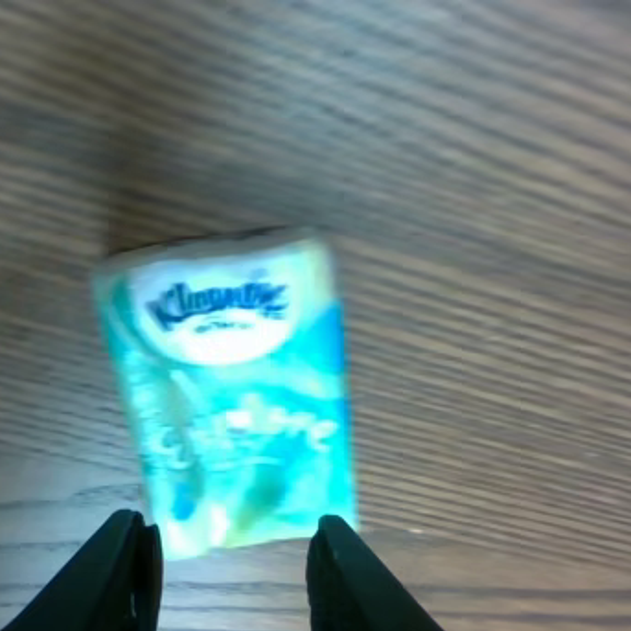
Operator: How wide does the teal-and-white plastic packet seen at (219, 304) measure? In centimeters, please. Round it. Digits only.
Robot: 5
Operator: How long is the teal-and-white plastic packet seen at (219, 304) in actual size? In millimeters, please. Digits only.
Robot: 73
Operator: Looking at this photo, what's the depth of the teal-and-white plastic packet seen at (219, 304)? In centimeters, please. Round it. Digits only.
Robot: 13
